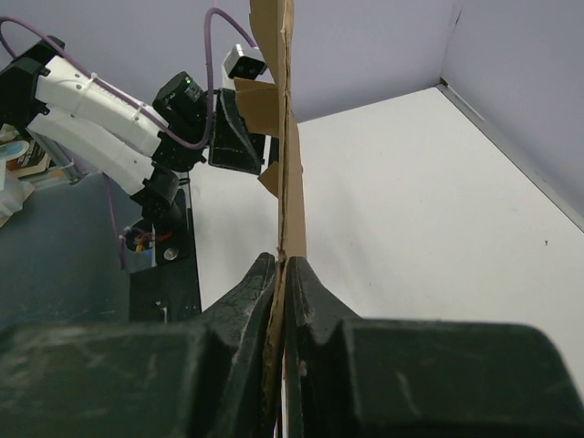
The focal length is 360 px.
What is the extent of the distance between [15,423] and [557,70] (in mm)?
849

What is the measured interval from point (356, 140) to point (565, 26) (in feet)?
1.418

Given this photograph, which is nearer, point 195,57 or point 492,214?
point 492,214

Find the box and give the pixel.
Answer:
(291, 164)

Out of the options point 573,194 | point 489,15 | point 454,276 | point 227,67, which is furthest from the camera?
point 489,15

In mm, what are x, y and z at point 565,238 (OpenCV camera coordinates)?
(492, 40, 633)

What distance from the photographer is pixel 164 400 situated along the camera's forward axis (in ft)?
0.096

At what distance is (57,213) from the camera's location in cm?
85.8

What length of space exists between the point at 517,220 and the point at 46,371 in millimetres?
784

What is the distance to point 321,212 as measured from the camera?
0.750 metres

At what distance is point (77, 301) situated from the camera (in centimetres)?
69.1

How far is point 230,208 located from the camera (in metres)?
0.793

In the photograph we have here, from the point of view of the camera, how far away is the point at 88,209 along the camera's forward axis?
0.853m

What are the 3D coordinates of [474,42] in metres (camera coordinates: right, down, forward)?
(0.435, -0.409, 0.833)

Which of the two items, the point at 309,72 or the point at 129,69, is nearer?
the point at 129,69

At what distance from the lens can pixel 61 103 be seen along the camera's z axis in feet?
1.663

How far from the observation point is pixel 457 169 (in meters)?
0.773

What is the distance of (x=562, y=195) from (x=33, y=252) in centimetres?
111.5
